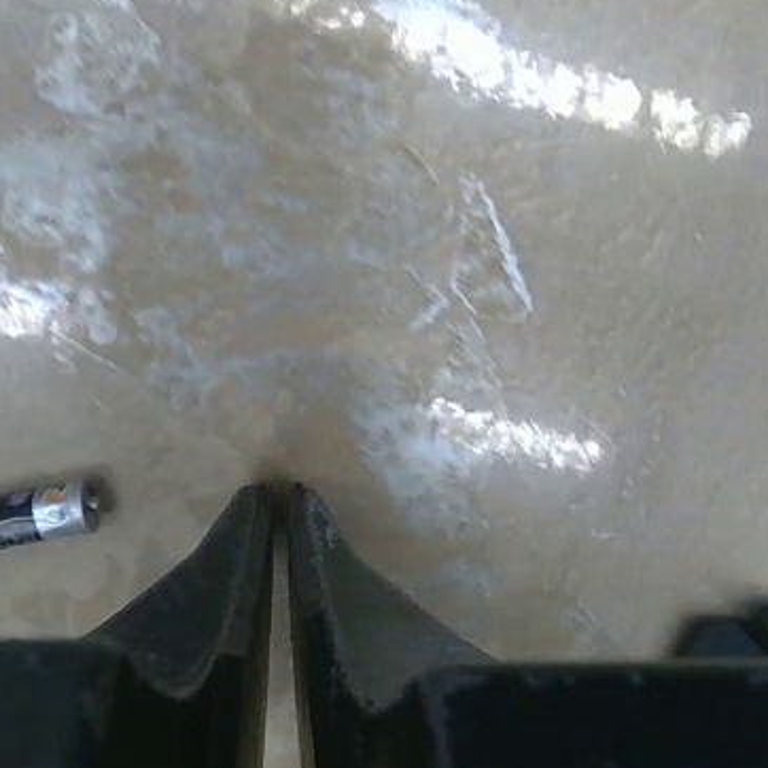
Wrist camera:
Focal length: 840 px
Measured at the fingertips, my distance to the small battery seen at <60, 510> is 3.8 cm.
